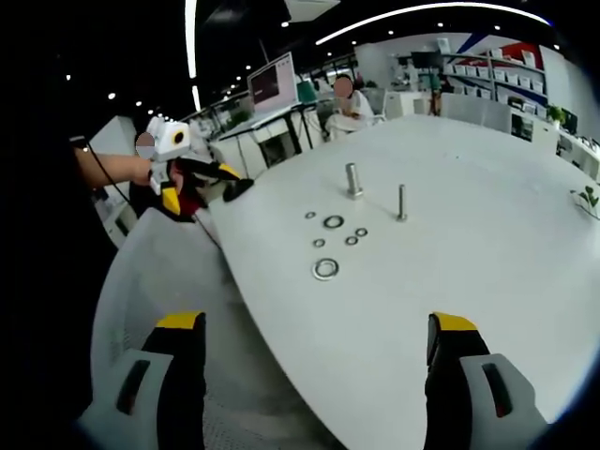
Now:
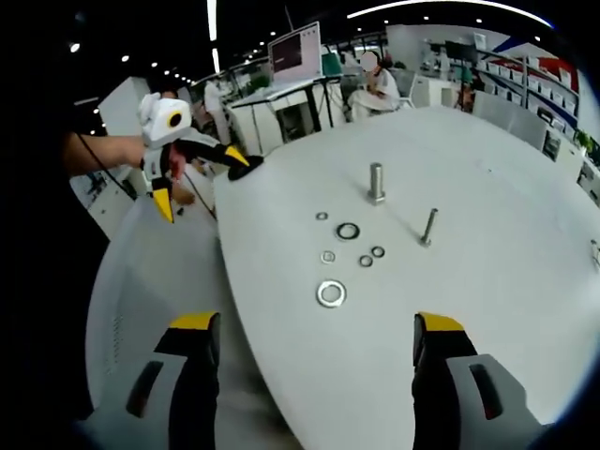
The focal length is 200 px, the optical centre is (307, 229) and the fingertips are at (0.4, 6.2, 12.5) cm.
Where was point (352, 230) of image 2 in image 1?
[337, 220]
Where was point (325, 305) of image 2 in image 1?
[320, 279]
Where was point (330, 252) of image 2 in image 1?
[320, 239]
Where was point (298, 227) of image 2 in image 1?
[291, 226]
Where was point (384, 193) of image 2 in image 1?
[362, 188]
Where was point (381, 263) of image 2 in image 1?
[365, 240]
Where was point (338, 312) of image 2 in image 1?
[333, 283]
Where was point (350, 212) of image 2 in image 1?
[333, 208]
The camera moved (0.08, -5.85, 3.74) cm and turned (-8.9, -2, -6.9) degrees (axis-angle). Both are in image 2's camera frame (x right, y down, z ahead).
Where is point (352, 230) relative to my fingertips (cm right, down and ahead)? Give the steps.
Match in image 1: (337, 220)
Lens distortion: small
Without the rotation = (337, 220) rotated by (8.9, 2, 6.9) degrees = (348, 193)
Shift in y = 193 - 230 = -37 px
Pixels from centre = 193 - 229 = -36 px
Depth = (focal length * move down - pixels from centre * move ahead) / shift = (200 * (-5.85) - (-36) * 3.74) / (-37) = (-1170 - (-134.64)) / (-37) = -1035.36 / (-37) = 28.0 cm
Right of the camera ≈ 6.6 cm
Down from the camera ≈ 0.1 cm
From the fingertips = (right, down, depth) - fingertips = (6.6, 0.1, 28.0) - (0.4, 6.2, 12.5) = (6.2, -6.1, 15.5) cm
Between the fingers? no
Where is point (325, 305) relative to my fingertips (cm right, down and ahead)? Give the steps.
Match in image 1: (320, 279)
Lens distortion: small
Without the rotation = (320, 279) rotated by (8.9, 2, 6.9) degrees = (322, 249)
Shift in y = 249 - 305 = -56 px
Pixels from centre = 249 - 229 = 20 px
Depth = (focal length * move down - pixels from centre * move ahead) / shift = (200 * (-5.85) - 20 * 3.74) / (-56) = (-1170 - 74.8) / (-56) = -1244.8 / (-56) = 22.2 cm
Right of the camera ≈ 2.1 cm
Down from the camera ≈ 8.9 cm
From the fingertips = (right, down, depth) - fingertips = (2.1, 8.9, 22.2) - (0.4, 6.2, 12.5) = (1.7, 2.7, 9.7) cm
Between the fingers? no
